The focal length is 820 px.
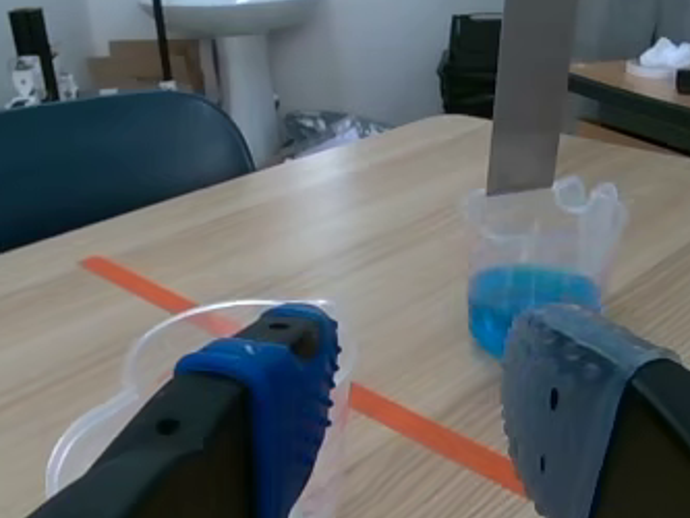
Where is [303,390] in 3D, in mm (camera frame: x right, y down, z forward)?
(-7, 22, 134)

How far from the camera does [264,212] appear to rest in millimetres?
721

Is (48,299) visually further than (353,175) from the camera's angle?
No

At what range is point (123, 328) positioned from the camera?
529 mm

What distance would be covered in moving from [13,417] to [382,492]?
210 mm

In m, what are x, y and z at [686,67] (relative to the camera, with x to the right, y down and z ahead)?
(0.451, -0.251, 1.106)

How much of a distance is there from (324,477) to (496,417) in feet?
0.460

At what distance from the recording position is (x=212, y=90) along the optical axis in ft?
8.986

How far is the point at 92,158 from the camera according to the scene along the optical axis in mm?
785

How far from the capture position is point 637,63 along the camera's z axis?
1174 mm

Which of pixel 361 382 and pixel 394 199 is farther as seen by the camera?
pixel 394 199

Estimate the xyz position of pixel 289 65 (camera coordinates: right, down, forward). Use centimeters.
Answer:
(-18.5, -63.3, 277.7)

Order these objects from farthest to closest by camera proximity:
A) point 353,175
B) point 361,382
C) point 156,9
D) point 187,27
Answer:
point 187,27, point 156,9, point 353,175, point 361,382

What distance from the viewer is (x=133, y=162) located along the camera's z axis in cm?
80.0

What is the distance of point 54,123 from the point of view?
78.0 centimetres

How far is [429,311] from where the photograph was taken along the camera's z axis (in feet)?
1.776

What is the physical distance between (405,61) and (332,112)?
29.4cm

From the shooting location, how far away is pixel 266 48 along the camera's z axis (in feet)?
8.963

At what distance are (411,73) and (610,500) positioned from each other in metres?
2.783

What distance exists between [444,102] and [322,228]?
2.206 meters

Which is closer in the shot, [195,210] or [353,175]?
[195,210]

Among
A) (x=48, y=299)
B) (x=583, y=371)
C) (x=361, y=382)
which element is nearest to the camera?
(x=583, y=371)
